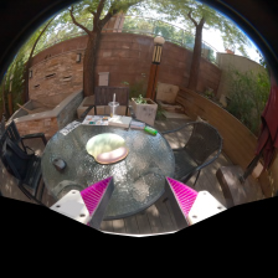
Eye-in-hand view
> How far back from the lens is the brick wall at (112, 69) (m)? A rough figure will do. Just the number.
2.87
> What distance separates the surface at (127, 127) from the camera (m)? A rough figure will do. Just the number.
0.77
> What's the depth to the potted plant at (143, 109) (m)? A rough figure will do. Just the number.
2.01
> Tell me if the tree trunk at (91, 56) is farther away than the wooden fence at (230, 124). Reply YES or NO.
YES
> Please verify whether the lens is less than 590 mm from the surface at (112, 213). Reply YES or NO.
YES
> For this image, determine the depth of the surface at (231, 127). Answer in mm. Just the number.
1731
